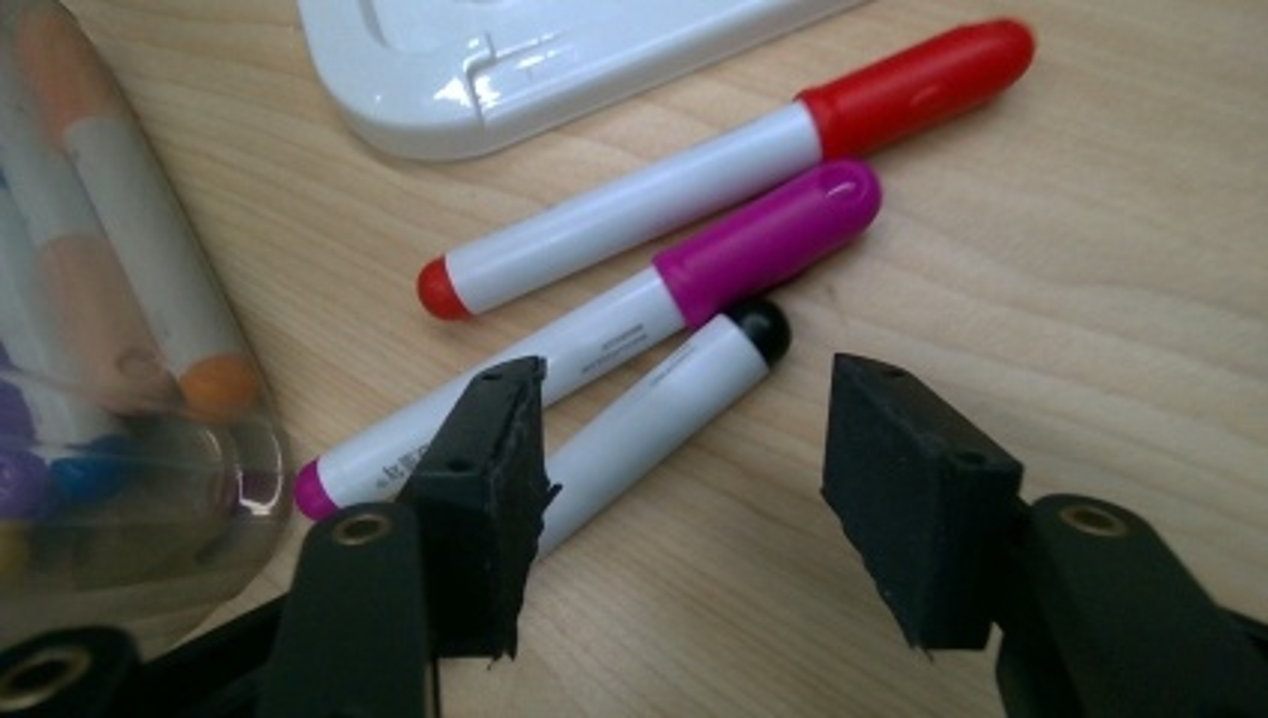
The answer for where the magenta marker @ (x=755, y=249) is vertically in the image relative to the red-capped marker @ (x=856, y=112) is down.
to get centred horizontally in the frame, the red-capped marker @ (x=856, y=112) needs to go left.
